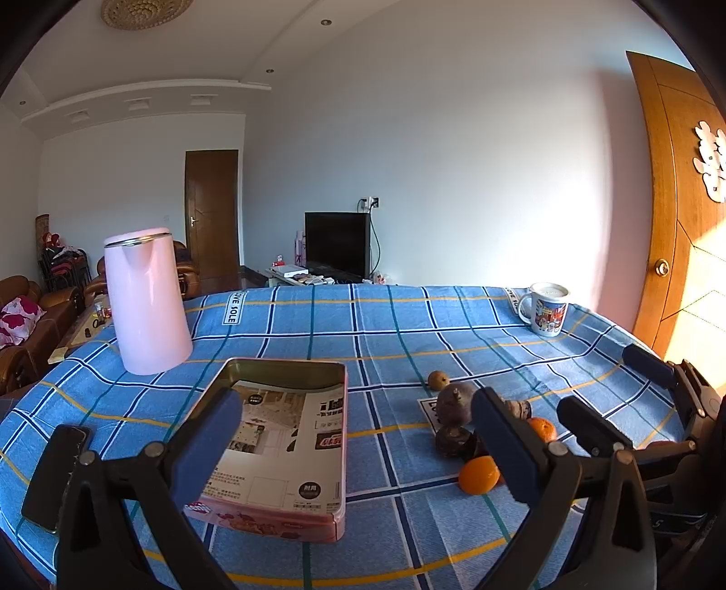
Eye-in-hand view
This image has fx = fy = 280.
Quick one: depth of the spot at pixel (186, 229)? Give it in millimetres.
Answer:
The depth is 3523 mm.
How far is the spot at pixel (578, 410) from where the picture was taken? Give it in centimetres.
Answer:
Roughly 10.2 cm.
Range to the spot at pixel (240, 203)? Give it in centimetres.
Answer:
It's 398.1 cm away.
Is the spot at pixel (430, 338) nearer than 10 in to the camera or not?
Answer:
No
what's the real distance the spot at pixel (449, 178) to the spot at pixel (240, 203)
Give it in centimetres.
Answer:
369.3 cm or so.
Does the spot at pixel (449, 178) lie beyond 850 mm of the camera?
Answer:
Yes
